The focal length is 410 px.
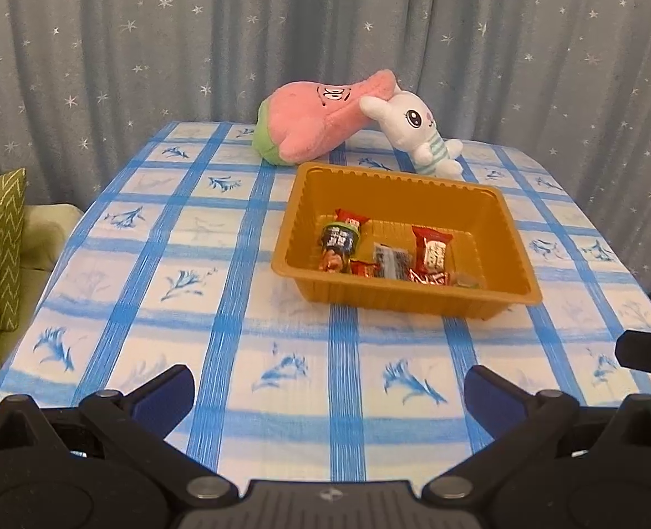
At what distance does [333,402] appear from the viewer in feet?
1.149

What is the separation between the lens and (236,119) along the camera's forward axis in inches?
34.03

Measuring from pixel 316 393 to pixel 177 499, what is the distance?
309mm

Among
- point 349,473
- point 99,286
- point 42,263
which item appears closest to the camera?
point 349,473

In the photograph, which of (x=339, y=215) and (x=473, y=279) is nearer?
(x=473, y=279)

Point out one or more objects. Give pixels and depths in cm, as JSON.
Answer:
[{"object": "blue-grey curtain", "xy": [342, 28], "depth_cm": 77.3}, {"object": "pink plush toy", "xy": [314, 121], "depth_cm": 60.5}, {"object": "white bunny plush", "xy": [419, 131], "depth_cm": 60.3}, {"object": "orange plastic tray", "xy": [514, 255], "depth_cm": 43.8}, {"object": "blue-and-white checked tablecloth", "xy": [231, 306], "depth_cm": 42.8}, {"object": "snacks", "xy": [386, 257], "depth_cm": 47.0}]

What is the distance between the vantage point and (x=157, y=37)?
2.405ft

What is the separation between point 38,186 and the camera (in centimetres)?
96.3

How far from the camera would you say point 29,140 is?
34.26 inches

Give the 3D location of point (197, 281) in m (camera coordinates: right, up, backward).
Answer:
(-0.145, -0.019, -0.453)

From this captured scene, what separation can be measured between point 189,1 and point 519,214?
2.462 ft

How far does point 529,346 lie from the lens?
41.0 centimetres

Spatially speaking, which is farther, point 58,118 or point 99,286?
point 58,118

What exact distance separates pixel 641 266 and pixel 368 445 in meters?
1.270

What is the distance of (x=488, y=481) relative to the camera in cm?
6.0

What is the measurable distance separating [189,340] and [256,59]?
2.127ft

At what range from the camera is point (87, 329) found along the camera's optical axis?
1.246ft

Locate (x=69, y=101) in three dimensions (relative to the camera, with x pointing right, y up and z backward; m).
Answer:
(-0.604, 0.385, -0.783)
